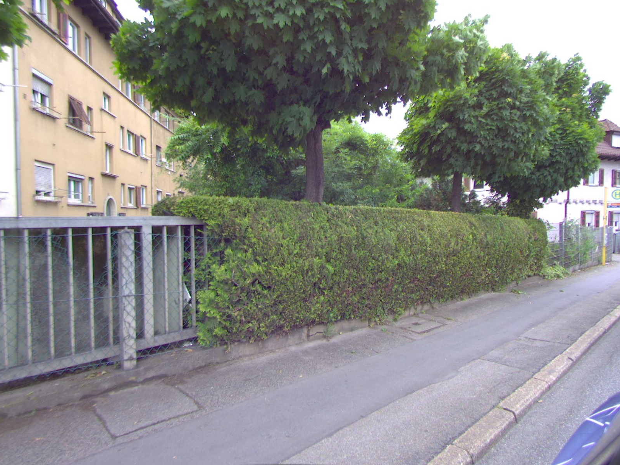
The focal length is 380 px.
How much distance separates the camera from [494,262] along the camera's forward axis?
8138 mm

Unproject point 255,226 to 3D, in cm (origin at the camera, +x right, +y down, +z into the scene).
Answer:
(-54, -6, 380)

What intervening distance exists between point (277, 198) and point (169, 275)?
4.75ft

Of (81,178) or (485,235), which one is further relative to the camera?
(81,178)

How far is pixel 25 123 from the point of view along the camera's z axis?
1185cm

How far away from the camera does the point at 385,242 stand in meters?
5.30

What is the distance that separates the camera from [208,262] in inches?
142

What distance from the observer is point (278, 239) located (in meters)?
3.93

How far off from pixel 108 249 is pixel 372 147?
10569 mm

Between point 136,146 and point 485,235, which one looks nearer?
point 485,235

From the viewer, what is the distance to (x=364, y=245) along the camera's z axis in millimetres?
4970

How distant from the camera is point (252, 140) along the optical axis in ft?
16.8

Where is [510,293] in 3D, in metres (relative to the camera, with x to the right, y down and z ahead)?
(4.15, 1.23, 8.24)

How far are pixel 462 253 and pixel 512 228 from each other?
2.56 meters

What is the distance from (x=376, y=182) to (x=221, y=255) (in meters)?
9.74

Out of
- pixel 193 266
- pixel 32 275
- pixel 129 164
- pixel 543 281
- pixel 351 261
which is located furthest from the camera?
pixel 129 164

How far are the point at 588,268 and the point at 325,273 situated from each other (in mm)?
14400

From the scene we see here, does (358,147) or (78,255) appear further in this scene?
(358,147)

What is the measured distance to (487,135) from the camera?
700 centimetres

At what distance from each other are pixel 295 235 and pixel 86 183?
15.3m

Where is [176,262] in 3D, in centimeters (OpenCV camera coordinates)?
(-147, 32, 415)

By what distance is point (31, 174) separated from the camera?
478 inches

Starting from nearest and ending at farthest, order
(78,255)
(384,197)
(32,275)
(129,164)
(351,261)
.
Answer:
(32,275) < (78,255) < (351,261) < (384,197) < (129,164)
